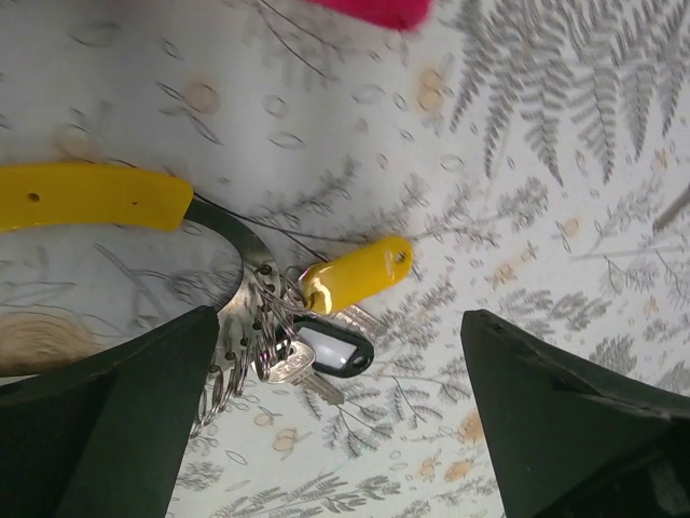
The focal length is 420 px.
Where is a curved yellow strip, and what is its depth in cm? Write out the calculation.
Position in the image: (58, 193)
Edges: (96, 164), (96, 222)
Apparent size = 222 − 164 = 58 px
Actual size ≈ 1.7 cm
Depth = focal length × actual size / apparent size = 420 × 1.7 / 58 = 12.3 cm
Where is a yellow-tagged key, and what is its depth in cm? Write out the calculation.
Position in the image: (336, 285)
Edges: (305, 296), (411, 254)
Apparent size = √((411 − 305)² + (296 − 254)²) = 114 px
Actual size ≈ 4.6 cm
Depth = focal length × actual size / apparent size = 420 × 4.6 / 114 = 16.9 cm
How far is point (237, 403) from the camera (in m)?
0.175
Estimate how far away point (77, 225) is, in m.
0.125
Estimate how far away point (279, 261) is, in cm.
15.5
